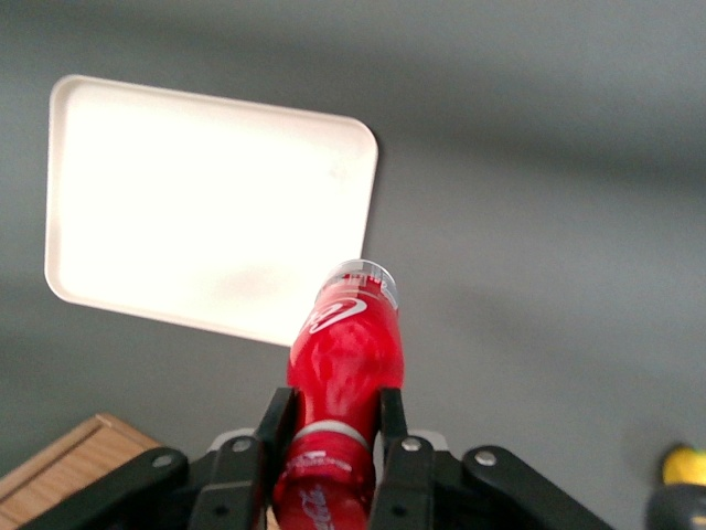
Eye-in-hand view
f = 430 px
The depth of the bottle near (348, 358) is 6 in.
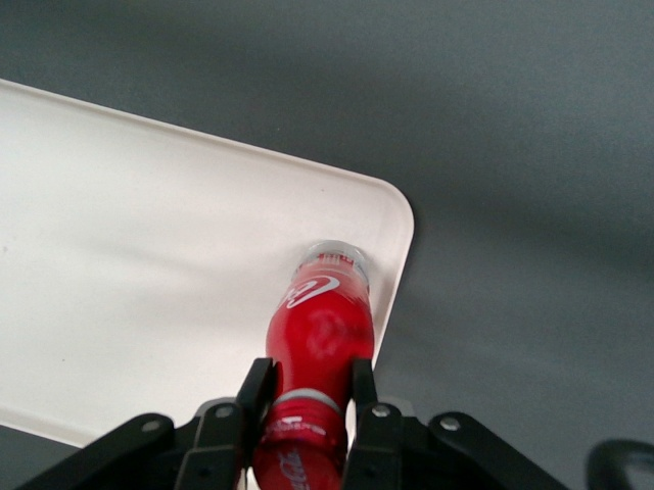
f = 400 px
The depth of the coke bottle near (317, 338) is 6 in.
